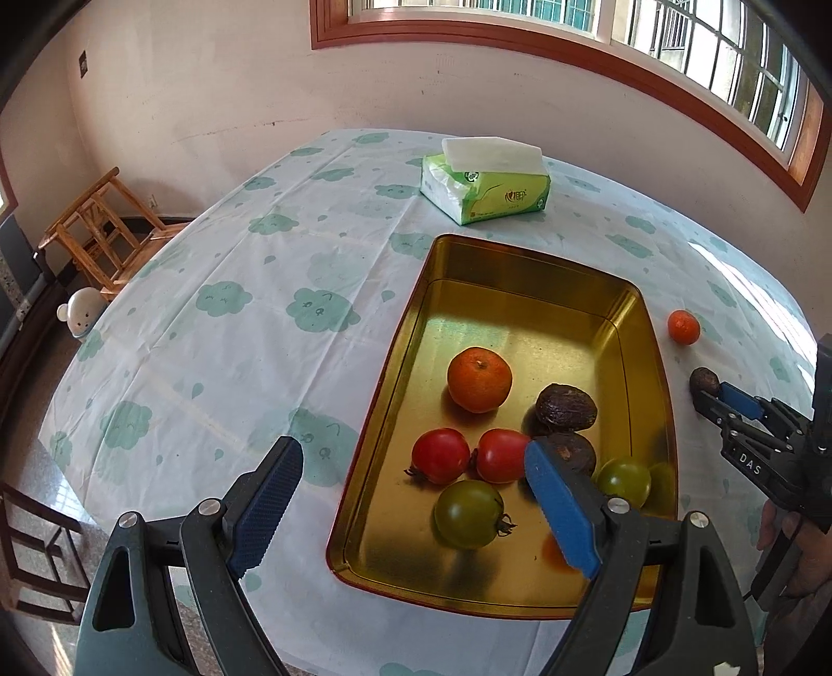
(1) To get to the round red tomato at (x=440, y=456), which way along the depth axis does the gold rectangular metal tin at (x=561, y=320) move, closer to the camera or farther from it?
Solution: Closer
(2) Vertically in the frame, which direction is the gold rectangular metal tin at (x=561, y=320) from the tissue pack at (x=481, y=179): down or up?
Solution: Down
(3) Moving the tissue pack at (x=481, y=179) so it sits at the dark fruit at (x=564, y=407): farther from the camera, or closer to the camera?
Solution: Closer
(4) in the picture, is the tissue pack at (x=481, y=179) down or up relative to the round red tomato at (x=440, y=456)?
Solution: Up
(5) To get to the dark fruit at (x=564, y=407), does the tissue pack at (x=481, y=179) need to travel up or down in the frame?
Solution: Down
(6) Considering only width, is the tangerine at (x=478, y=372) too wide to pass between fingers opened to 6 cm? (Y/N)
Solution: N
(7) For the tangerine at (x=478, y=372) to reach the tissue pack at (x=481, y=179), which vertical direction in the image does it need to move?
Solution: Up
